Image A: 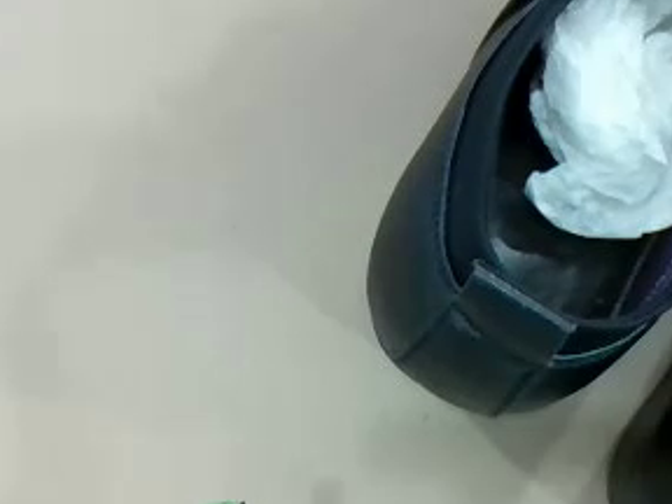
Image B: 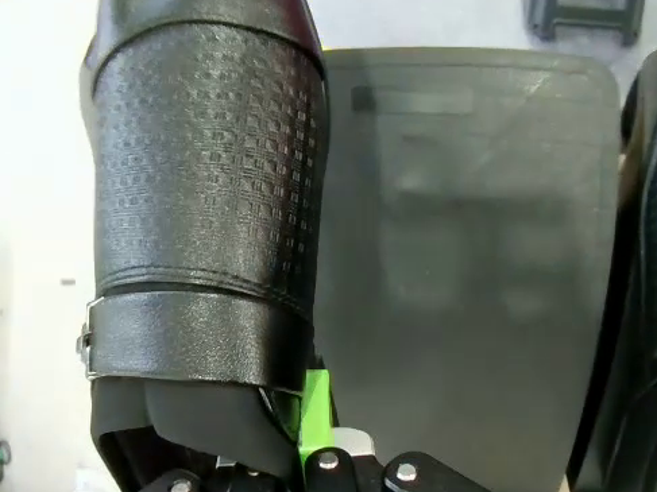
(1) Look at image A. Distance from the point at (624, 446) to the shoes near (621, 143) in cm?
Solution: 9.9 centimetres
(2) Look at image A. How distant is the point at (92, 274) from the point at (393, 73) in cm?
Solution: 11.5 centimetres
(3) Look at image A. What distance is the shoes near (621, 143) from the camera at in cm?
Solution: 20.5 centimetres
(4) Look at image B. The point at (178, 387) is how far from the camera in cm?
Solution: 10.0 centimetres
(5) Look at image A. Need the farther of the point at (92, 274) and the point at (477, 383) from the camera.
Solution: the point at (92, 274)
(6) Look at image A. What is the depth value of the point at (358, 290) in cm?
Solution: 26.0 centimetres
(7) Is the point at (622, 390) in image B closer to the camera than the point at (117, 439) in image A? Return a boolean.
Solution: true
